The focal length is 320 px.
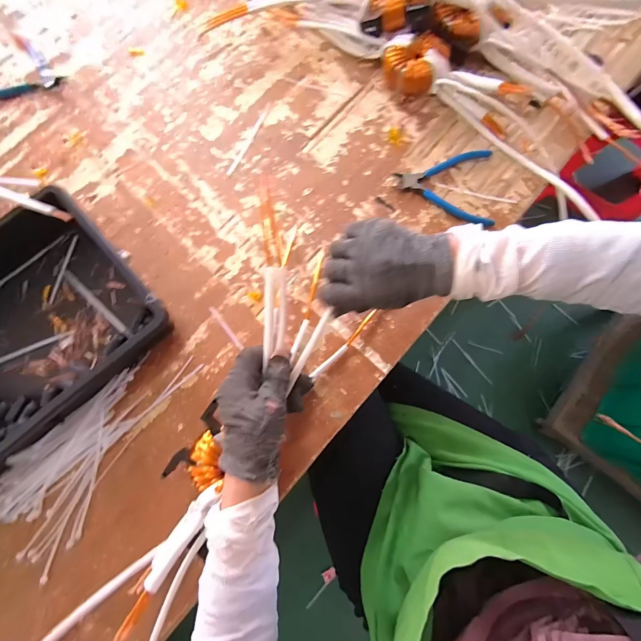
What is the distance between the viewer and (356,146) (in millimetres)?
477

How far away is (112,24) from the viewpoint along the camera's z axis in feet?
1.739

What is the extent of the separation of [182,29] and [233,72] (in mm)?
124

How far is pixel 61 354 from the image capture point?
41.3cm

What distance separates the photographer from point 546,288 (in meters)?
0.281

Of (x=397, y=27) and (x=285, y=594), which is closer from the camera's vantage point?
(x=397, y=27)

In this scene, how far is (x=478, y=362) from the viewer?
3.744 feet

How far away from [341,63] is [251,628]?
727mm

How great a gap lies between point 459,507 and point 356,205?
1.375 feet

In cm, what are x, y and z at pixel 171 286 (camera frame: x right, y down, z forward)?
(-20.5, -4.7, 43.6)

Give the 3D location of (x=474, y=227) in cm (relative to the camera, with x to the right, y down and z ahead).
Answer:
(14.8, -8.9, 30.3)

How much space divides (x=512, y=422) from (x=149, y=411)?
1143 mm

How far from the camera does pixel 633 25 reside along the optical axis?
507 millimetres

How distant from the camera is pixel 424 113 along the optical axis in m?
0.486

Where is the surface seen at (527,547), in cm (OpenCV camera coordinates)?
(17.7, 19.4, 27.0)

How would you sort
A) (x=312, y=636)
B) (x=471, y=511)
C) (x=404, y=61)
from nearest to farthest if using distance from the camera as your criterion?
(x=471, y=511) → (x=404, y=61) → (x=312, y=636)

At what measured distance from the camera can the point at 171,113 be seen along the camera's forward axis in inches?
19.40

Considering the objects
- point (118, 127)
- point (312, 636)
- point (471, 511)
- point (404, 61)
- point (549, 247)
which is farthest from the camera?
point (312, 636)

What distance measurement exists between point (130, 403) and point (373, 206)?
1.369 feet

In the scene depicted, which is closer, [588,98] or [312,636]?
[588,98]

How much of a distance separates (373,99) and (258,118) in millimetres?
183

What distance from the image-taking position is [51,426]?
384mm

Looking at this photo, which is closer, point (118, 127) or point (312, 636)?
point (118, 127)
